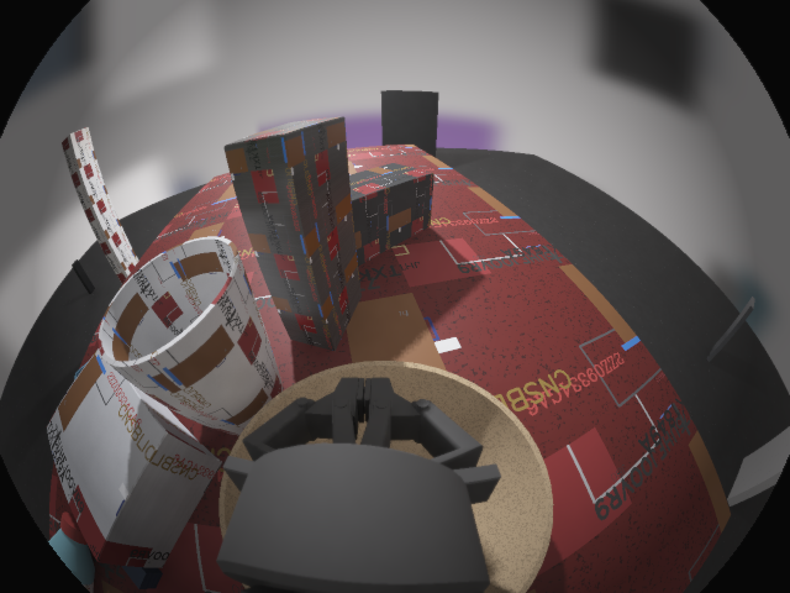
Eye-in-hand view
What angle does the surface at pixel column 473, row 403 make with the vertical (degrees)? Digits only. 34
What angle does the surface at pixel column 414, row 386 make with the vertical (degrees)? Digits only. 36
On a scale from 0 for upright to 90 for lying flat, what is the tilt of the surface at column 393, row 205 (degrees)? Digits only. 0
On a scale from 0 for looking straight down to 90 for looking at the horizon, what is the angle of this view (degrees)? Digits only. 46
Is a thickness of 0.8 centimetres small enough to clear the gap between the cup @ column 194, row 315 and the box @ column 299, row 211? Yes.
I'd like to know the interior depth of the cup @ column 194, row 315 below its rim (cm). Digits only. 10.7
